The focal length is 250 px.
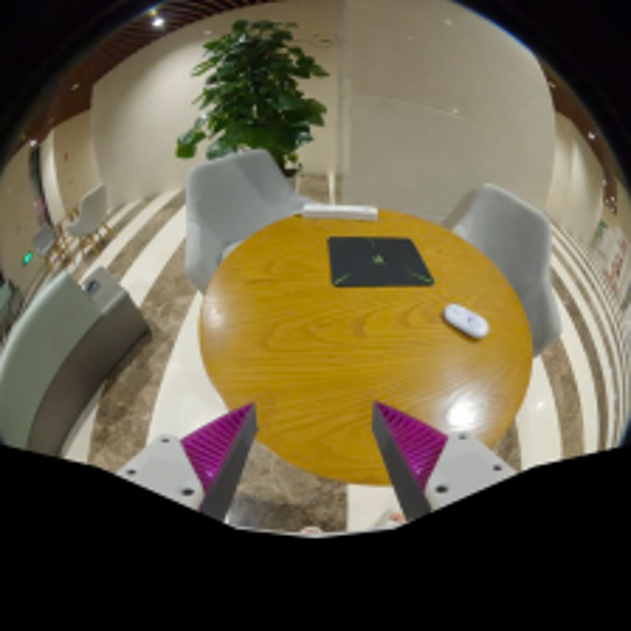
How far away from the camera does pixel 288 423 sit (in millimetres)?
341

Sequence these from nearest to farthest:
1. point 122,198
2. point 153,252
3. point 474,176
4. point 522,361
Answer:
point 522,361
point 474,176
point 153,252
point 122,198

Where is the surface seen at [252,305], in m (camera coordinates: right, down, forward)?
(-0.133, -0.019, 0.502)

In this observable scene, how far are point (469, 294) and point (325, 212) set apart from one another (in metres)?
0.489

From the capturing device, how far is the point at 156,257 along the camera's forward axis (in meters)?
1.997

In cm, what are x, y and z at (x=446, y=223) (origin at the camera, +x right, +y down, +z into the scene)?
(75.2, -52.3, 120.9)

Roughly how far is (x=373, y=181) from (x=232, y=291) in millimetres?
928

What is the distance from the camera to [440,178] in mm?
1009

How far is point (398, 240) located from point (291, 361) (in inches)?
18.55

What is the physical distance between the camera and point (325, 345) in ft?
1.426

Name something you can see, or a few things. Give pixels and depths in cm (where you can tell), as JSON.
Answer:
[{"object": "round wooden table", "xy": [311, 353], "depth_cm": 42.4}, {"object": "potted plant", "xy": [254, 91]}, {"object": "black mouse mat", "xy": [378, 263], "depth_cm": 58.7}, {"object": "stone floor", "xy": [283, 480], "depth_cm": 90.3}, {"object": "white mouse", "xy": [466, 322], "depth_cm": 43.2}]

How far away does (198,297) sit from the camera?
1.631m

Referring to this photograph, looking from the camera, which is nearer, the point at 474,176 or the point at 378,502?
the point at 378,502

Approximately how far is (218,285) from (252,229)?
81.3 centimetres

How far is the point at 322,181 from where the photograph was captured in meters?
3.176

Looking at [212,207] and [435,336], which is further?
[212,207]

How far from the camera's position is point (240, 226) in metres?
1.209

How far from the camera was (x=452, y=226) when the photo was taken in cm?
121.7
